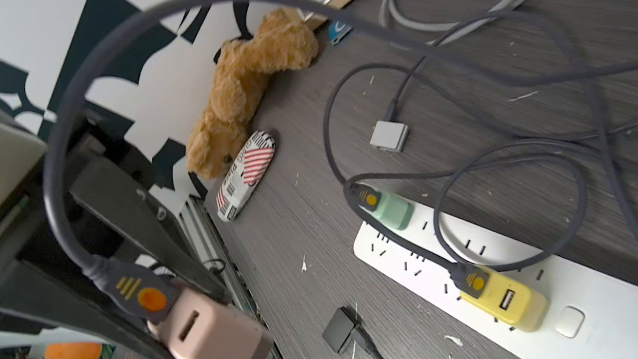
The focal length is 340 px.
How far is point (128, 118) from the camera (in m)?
0.63
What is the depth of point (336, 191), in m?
0.45
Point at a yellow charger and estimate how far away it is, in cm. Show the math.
Location: (505, 298)
Edges: (490, 314), (508, 277)
Apparent size = √((508 − 490)² + (314 − 277)²) = 41 px
True size ≈ 2.5 cm
Distance = focal length × true size / apparent size = 340 × 2.5 / 41 = 20.7 cm
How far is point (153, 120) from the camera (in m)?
0.65
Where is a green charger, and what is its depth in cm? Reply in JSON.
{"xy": [389, 206], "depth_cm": 30.5}
